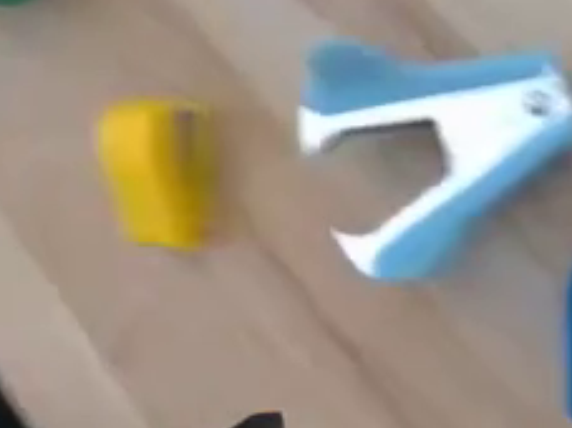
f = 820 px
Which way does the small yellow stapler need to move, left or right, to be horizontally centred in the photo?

right

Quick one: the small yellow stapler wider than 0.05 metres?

Nope

